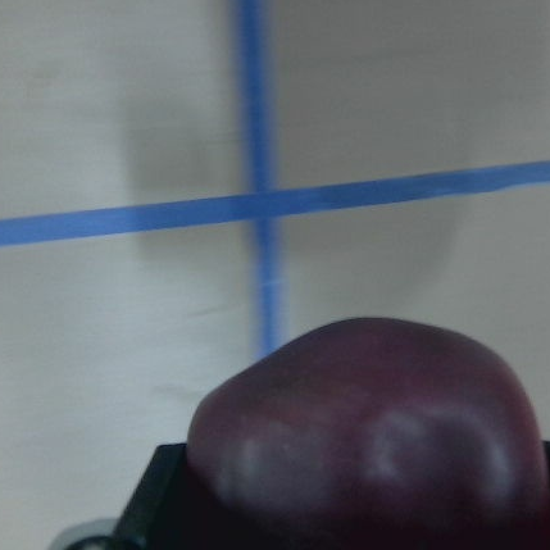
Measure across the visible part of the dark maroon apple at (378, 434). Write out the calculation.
Actual size ≈ 8.4 cm
Edge pixels: (189, 434), (539, 434)
Size in pixels = 539 - 189 = 350 px
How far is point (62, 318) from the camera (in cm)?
22.5
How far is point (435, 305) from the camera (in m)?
0.250
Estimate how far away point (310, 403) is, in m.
0.131
